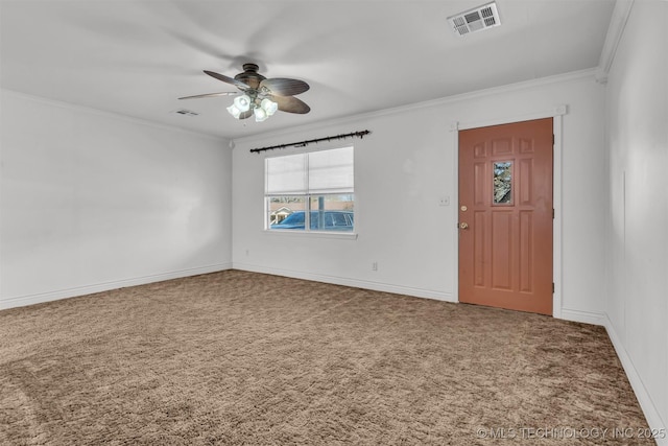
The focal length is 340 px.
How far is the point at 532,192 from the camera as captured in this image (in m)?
3.60

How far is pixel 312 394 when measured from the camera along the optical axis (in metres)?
2.05

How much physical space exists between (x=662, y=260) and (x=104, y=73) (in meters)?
4.49

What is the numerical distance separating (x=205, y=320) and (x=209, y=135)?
3689 mm

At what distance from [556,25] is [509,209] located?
5.92ft

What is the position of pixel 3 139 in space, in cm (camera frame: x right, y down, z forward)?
(-376, -95, 387)

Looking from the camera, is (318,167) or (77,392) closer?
(77,392)

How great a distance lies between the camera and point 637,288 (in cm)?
205

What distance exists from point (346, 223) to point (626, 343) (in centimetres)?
345

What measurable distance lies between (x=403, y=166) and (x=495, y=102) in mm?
1259

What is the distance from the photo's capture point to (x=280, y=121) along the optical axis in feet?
17.0

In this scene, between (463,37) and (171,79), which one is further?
(171,79)

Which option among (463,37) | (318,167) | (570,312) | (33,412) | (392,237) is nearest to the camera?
(33,412)

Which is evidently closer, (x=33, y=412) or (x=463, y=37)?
(x=33, y=412)

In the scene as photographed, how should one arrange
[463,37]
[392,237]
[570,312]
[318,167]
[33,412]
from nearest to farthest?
[33,412], [463,37], [570,312], [392,237], [318,167]

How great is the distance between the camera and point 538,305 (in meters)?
3.60

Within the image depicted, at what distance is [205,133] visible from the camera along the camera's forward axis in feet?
19.3

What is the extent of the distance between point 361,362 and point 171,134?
4763mm

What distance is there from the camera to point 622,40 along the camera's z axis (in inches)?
96.0

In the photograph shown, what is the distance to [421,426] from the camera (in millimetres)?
1744

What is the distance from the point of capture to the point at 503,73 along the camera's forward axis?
11.1ft

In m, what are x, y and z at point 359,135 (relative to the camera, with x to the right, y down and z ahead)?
(0.36, -1.23, 4.80)

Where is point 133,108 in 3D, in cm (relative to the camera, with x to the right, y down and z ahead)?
(-265, -151, 448)
